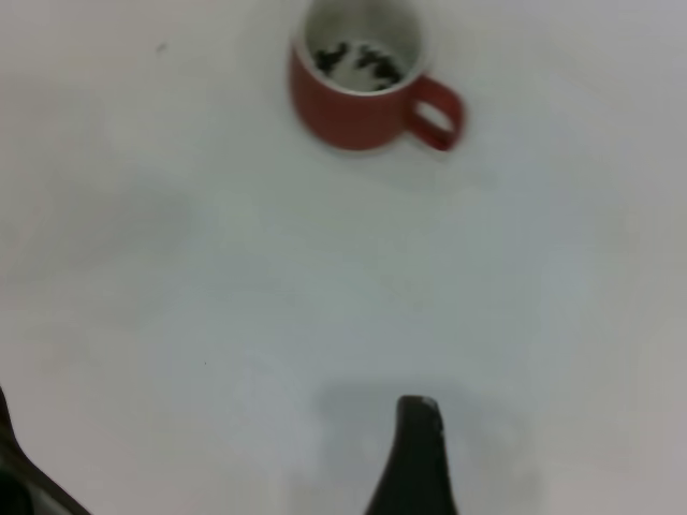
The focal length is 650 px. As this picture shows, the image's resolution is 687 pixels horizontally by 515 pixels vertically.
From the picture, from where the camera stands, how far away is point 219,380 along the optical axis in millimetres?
428

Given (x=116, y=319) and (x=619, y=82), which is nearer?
(x=116, y=319)

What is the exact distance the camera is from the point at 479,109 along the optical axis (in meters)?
0.477

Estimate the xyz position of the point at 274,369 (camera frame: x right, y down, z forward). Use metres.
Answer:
(-0.042, 0.071, 0.432)

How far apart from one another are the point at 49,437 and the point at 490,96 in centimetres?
37.9

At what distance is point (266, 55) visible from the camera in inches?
18.63

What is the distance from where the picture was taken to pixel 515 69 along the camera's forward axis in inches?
19.12

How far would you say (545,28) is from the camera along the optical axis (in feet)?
1.620

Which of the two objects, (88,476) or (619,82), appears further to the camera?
(619,82)

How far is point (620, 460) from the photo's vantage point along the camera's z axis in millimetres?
437

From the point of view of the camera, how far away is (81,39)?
465 mm

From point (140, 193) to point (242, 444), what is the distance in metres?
0.182

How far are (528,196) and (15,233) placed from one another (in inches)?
13.84

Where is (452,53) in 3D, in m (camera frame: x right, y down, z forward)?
(0.085, -0.155, 0.484)

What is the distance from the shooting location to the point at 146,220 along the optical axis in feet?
1.458

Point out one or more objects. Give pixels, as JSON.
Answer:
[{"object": "rounded dark red mug", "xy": [360, 91]}]

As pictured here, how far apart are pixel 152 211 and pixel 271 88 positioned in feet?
0.399
